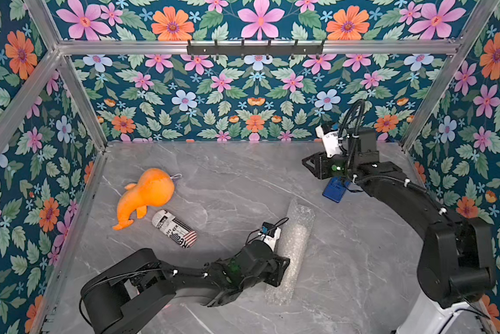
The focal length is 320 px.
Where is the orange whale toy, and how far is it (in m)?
(156, 188), 1.012 m
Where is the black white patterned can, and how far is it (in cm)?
(169, 225), 96.7 cm
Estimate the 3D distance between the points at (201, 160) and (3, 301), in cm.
68.8
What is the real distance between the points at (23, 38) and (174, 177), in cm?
55.4
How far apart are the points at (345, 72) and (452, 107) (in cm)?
35.2
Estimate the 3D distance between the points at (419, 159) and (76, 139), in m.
1.251
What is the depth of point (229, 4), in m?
0.865
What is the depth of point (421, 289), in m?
0.542
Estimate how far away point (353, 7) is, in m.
0.875
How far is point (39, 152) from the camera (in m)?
0.909
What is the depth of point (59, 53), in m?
0.943
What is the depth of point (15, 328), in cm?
81.2
